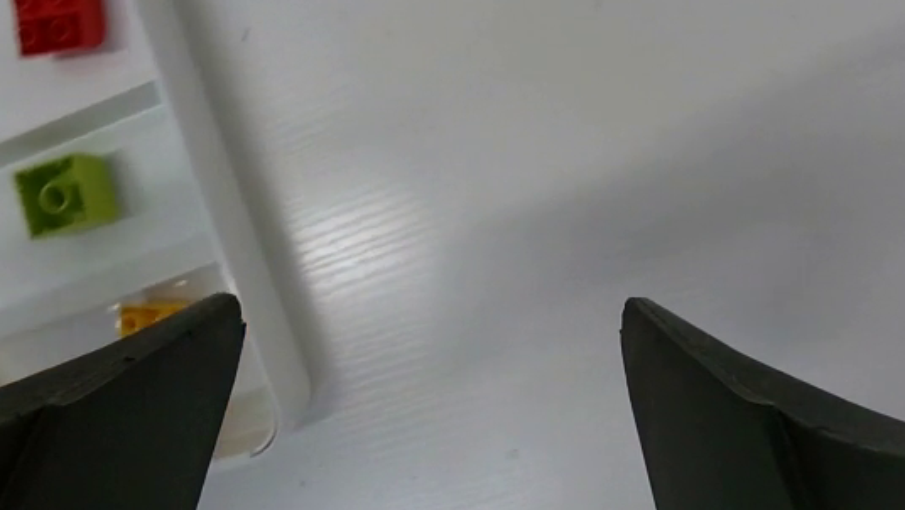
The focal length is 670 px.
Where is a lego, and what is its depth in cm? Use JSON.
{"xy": [65, 195], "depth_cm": 29.7}
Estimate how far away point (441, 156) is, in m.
0.30
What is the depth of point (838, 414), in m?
0.08
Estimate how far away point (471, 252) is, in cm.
29.8
